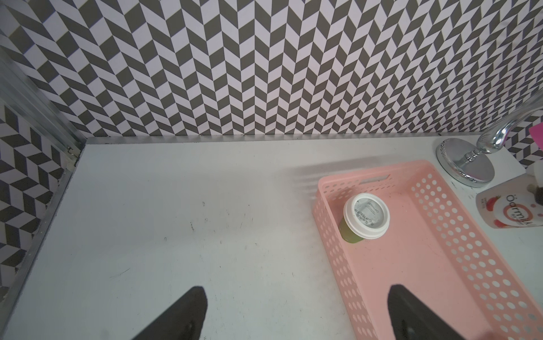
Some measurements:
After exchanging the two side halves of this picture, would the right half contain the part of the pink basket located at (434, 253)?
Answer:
no
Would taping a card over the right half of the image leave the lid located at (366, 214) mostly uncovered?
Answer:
no
